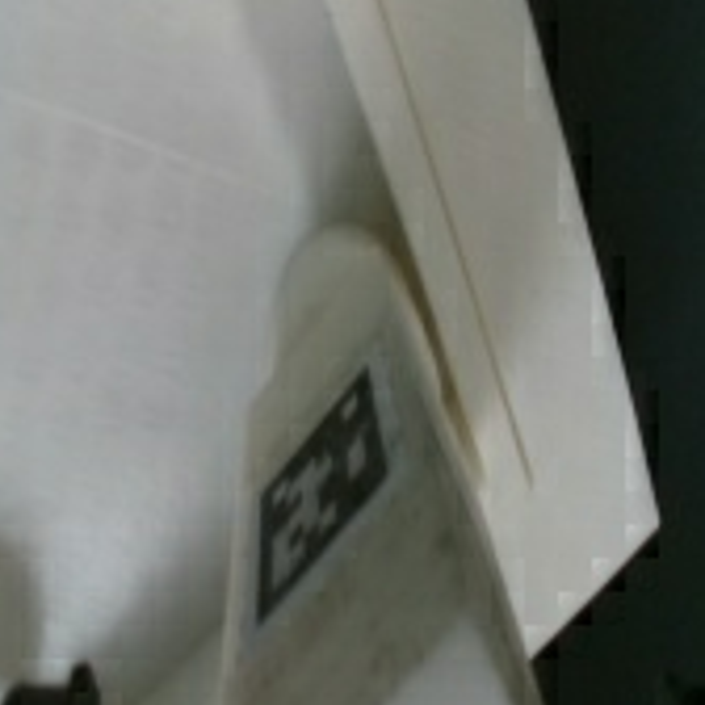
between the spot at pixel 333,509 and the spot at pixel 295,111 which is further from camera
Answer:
The spot at pixel 295,111 is more distant.
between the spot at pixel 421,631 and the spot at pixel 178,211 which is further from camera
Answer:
The spot at pixel 178,211 is more distant.
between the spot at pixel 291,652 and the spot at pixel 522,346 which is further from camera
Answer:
The spot at pixel 522,346 is more distant.
